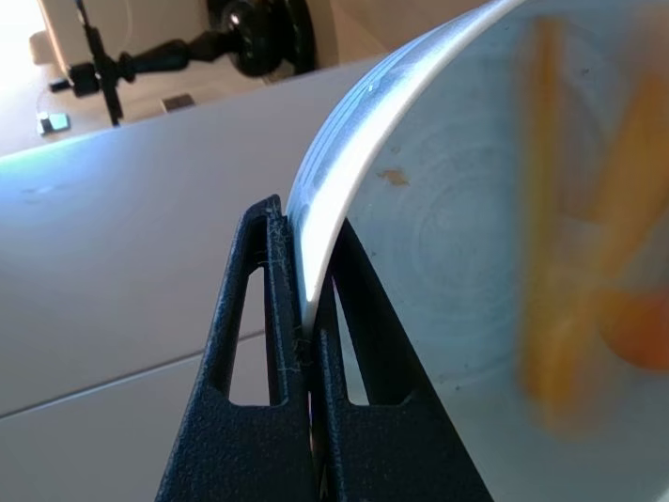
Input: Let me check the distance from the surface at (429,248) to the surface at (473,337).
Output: 3 cm
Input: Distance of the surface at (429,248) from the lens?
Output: 18 cm
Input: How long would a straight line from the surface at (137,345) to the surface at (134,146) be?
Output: 29 cm
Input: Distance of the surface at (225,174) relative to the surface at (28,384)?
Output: 29 cm
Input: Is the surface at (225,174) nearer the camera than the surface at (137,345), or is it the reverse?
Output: the surface at (137,345)
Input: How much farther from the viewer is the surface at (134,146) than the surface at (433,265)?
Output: 48 cm
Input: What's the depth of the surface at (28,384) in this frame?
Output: 44 cm
